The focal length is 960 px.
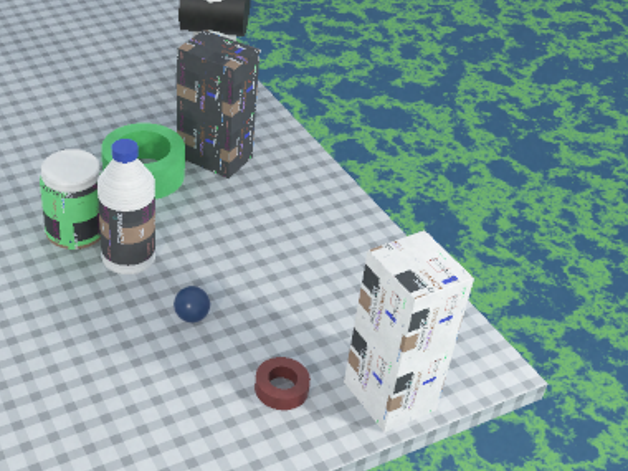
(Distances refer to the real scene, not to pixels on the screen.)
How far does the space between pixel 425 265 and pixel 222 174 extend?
1.539 feet

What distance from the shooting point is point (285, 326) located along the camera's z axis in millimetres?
1134

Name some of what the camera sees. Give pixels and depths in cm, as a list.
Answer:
- ball [192, 304]: 109.4 cm
- box [217, 101]: 126.3 cm

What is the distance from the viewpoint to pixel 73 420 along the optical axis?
99.8 centimetres

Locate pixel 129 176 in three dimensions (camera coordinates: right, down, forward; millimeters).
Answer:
(-211, -68, 1091)

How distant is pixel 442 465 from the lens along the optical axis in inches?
82.79

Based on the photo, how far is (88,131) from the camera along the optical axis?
138.9 cm

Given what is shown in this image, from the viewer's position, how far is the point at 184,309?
1095 mm

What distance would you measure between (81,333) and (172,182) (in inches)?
11.03

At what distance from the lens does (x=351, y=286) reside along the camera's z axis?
3.926 feet

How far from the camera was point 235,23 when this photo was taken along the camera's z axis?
1.373m

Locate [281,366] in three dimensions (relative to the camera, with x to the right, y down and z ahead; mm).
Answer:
(-36, 143, 1063)

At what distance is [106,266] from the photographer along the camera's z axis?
117.8 centimetres
